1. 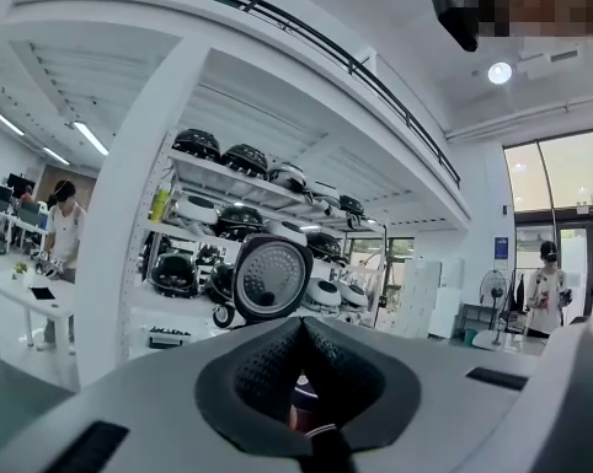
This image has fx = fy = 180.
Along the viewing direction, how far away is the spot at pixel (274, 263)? The depth is 0.57 metres.
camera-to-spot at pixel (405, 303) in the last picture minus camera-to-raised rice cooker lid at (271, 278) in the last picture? About 3.58 metres further away.
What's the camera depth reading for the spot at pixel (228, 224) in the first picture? It's roughly 1.13 metres from the lens.
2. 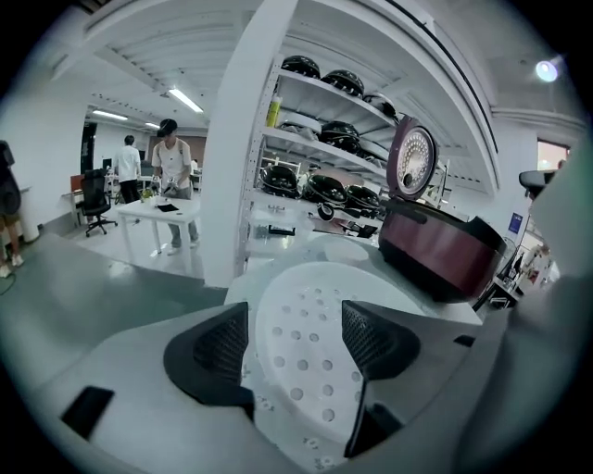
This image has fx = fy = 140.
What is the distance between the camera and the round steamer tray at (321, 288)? Roughly 0.21 metres from the viewpoint.
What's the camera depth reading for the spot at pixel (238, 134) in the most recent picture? Roughly 0.63 metres.
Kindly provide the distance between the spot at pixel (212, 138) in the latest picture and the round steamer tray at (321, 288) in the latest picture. Somewhere around 0.88 metres.
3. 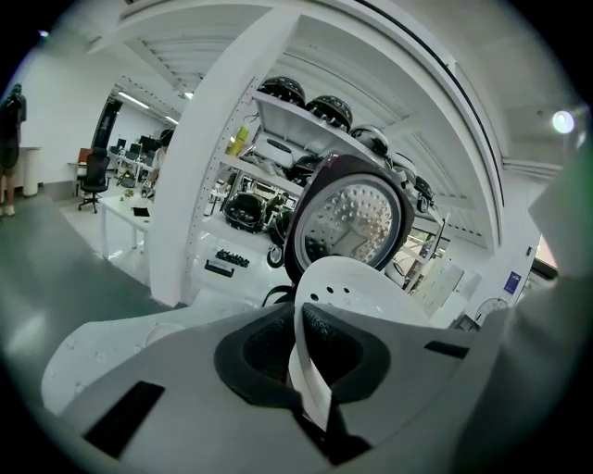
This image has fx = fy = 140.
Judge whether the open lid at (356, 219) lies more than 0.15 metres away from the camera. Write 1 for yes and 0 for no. 1
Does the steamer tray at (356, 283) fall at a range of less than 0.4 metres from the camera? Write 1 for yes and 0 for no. 1
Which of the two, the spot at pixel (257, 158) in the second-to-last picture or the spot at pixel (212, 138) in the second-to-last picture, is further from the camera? the spot at pixel (257, 158) in the second-to-last picture
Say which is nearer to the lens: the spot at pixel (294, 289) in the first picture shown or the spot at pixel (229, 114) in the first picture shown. That would be the spot at pixel (294, 289) in the first picture shown.
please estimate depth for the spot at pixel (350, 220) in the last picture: Somewhere near 0.25 metres.
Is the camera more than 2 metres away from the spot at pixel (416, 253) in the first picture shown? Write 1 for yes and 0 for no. 1
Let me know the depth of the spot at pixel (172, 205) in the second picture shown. I'd say 1.10 metres.
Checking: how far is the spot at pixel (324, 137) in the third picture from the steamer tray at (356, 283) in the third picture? Just about 0.99 metres.
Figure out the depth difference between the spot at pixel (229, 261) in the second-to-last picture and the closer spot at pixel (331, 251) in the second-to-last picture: By about 0.62 metres.
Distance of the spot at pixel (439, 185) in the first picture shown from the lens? It's roughly 2.45 metres from the lens.
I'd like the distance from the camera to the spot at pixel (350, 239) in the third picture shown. 0.27 metres or so.
